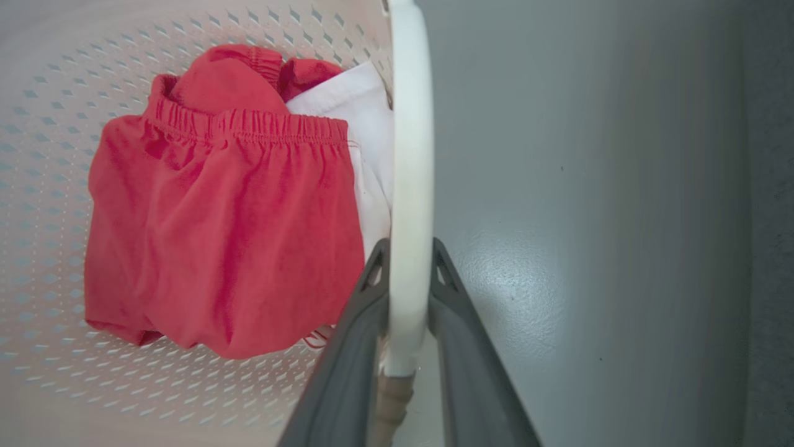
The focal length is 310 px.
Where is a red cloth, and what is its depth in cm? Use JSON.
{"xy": [224, 259], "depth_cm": 15.3}
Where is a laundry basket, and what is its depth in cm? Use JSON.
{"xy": [97, 392], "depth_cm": 16.3}
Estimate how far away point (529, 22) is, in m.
0.23
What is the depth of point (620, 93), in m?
0.21
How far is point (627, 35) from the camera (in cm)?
21.9
